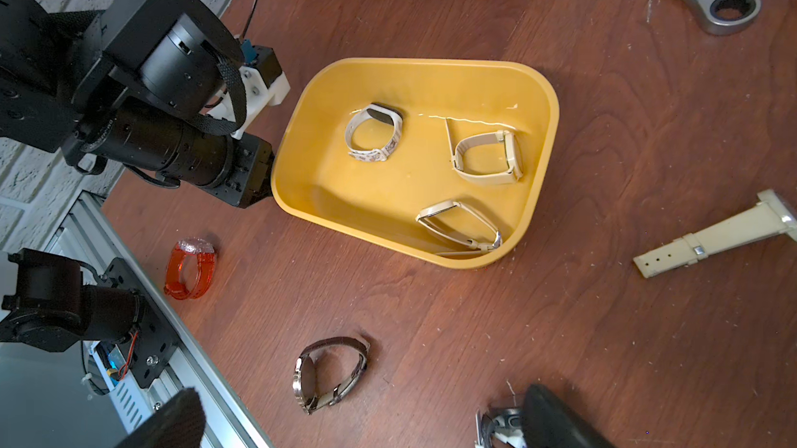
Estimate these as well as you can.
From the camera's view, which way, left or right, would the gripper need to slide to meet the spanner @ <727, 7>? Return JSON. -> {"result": "right"}
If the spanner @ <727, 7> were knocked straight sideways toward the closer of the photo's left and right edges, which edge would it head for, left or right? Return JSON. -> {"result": "right"}
